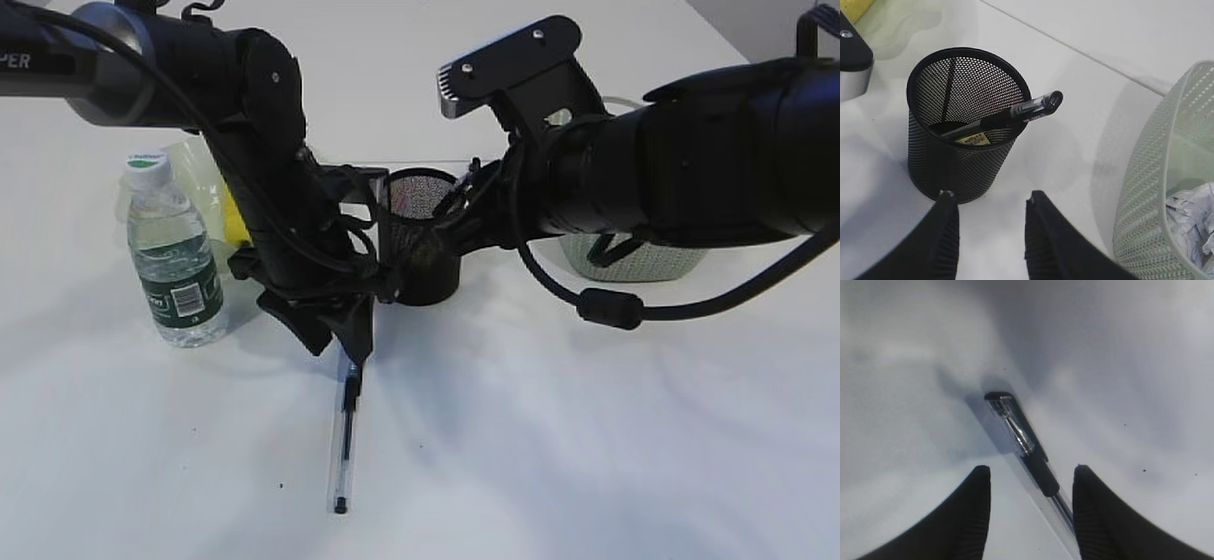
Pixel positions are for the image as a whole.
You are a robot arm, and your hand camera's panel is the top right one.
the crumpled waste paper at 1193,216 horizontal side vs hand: right
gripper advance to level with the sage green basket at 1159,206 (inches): 3.1
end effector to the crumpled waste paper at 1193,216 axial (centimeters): 13.0
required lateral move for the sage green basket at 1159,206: right
